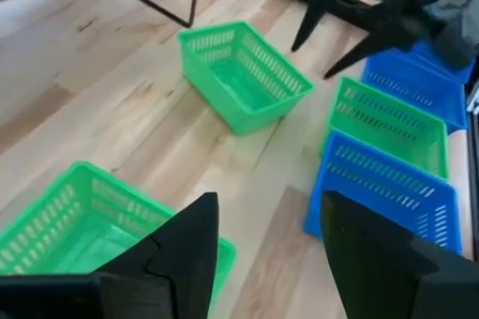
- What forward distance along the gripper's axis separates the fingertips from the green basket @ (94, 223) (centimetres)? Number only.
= 17.8
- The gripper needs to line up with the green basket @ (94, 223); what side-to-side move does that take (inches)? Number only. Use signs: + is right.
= -5.6
